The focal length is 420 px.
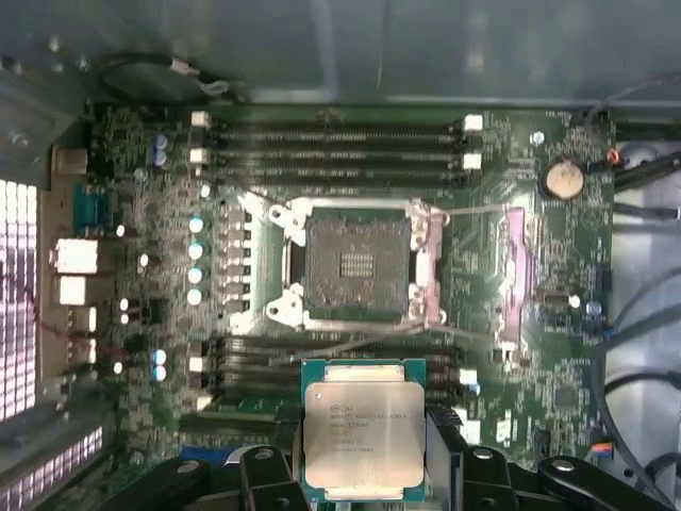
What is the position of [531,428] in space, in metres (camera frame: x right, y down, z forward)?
(0.111, 0.097, 0.241)

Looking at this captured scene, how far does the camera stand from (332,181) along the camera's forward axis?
0.794 feet

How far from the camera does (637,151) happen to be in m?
0.249

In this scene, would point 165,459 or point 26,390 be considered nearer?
point 26,390

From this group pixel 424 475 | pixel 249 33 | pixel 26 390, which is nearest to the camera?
pixel 424 475

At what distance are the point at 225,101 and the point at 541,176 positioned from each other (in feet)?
0.610

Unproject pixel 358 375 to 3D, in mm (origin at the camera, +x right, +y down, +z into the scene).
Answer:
(6, 41, 151)

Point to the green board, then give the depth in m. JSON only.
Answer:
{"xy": [139, 213], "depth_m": 0.250}

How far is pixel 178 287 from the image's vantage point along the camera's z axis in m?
0.249

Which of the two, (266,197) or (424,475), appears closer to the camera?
(424,475)

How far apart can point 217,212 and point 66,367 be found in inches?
4.82

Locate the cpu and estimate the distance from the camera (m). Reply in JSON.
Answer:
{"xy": [362, 437], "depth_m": 0.144}

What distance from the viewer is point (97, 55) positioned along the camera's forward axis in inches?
7.49

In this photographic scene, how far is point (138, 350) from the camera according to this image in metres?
0.246

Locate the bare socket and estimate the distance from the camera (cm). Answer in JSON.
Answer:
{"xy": [356, 261], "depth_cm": 24.1}

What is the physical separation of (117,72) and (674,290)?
32.9cm

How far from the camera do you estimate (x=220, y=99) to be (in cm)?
24.0

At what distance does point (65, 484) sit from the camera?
208mm

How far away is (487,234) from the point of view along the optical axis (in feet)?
0.787

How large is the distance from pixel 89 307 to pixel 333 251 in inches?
5.58
